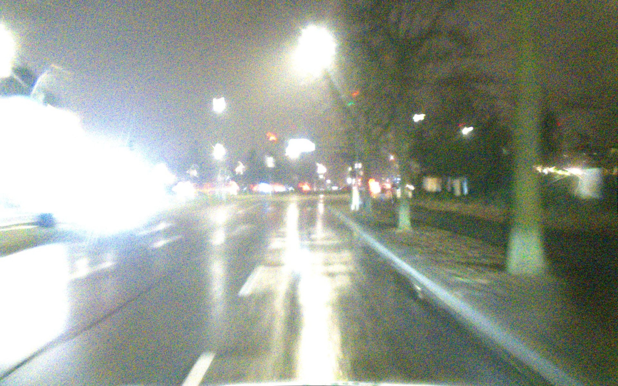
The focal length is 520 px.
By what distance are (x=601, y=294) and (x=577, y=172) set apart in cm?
1056

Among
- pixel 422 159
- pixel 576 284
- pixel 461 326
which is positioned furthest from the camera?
pixel 422 159

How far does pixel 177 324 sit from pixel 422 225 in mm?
16101

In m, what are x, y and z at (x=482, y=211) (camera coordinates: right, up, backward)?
(8.05, -0.97, -24.90)

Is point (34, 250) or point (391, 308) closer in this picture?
point (391, 308)

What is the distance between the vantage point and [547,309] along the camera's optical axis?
6.36 metres

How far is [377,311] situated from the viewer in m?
6.80

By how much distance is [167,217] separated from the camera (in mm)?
26420

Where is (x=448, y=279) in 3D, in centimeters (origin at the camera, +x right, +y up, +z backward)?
(221, -141, -854)

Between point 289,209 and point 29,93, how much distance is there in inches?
1487

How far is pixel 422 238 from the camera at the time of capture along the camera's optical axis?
16.0 meters

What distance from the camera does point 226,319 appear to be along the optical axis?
659 centimetres

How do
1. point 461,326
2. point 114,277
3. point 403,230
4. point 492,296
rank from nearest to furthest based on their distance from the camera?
point 461,326 → point 492,296 → point 114,277 → point 403,230

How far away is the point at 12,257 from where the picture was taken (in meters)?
12.2

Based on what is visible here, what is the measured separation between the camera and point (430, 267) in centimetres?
980

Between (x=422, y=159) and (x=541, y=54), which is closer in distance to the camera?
(x=541, y=54)

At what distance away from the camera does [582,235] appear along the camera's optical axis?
1516 centimetres

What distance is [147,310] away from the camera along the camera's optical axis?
6.81m

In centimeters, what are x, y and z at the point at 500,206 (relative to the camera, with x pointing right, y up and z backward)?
(828, -72, -2311)

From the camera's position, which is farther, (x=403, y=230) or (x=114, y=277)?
(x=403, y=230)

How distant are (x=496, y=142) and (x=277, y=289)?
837 inches

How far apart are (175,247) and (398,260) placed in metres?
6.38

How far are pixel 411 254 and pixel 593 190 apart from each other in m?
7.51
